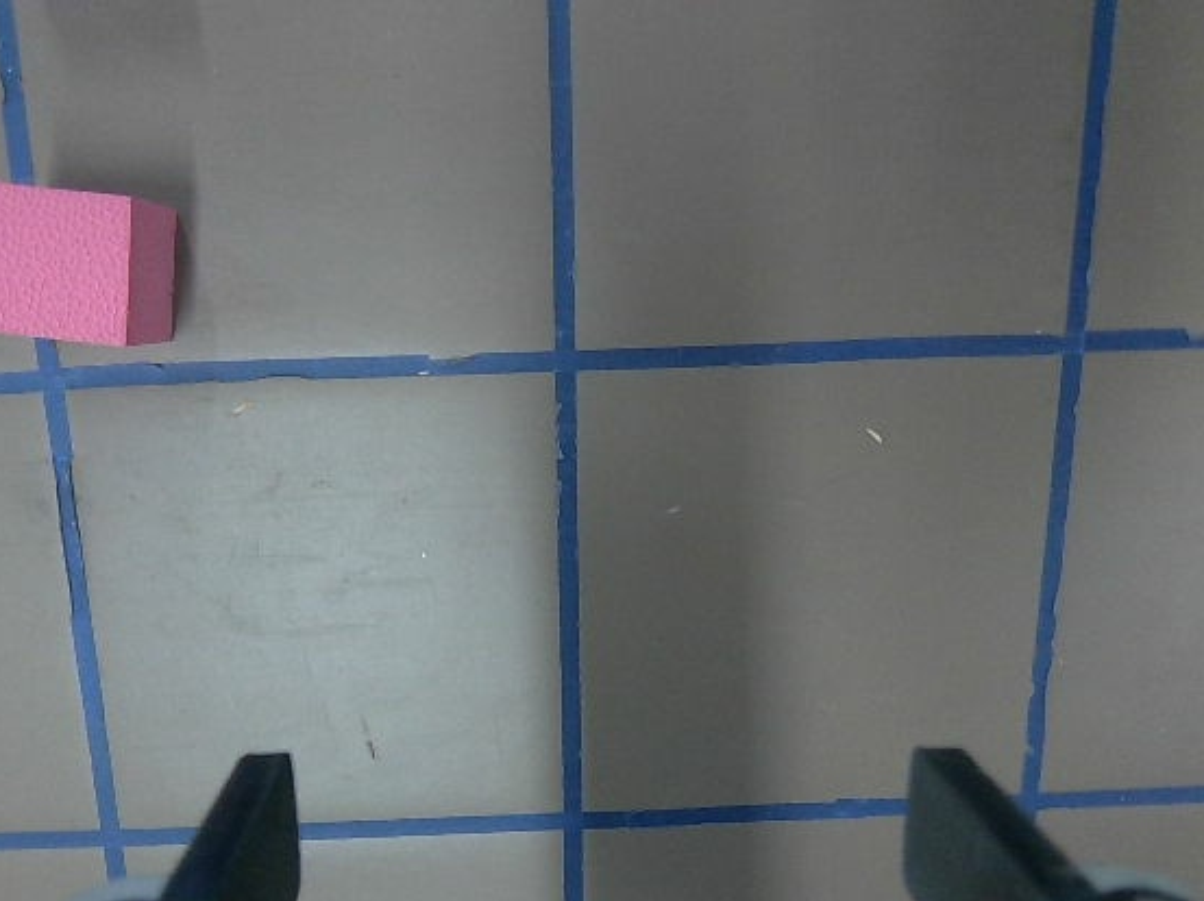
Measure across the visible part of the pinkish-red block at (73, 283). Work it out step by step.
Real size: about 5.9 cm
Edge pixels: (67, 340), (83, 193)
Size in the image = sqrt((83 - 67)^2 + (340 - 193)^2) = 148 px
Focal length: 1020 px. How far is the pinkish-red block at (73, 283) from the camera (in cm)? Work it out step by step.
Distance from the camera = focal length * real size / size in the image = 1020 * 5.9 / 148 = 40.7 cm
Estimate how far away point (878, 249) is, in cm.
47.2
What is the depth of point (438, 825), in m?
0.538
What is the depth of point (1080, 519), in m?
0.505
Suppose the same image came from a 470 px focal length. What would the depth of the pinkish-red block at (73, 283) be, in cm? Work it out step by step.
Distance from the camera = focal length * real size / size in the image = 470 * 5.9 / 148 = 18.7 cm
